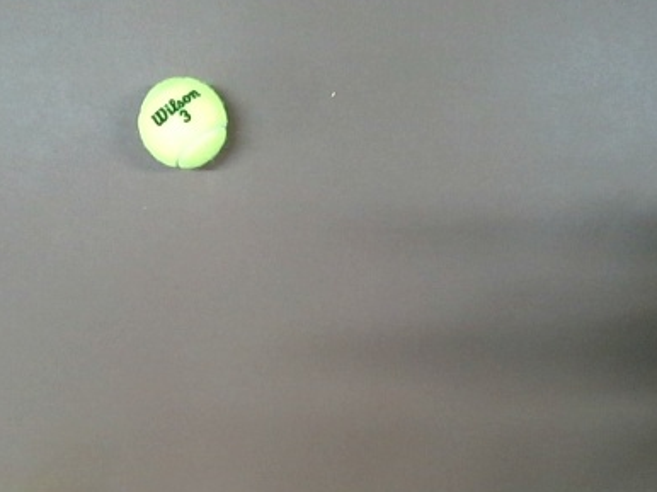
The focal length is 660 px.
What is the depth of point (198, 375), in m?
0.610
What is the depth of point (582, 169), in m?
0.551
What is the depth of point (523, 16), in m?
0.520
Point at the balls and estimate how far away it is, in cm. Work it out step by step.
Pixel: (182, 123)
Edge pixels: (137, 123), (228, 123)
Apparent size = 228 − 137 = 91 px
True size ≈ 7.0 cm
Depth = focal length × true size / apparent size = 660 × 7.0 / 91 = 50.8 cm
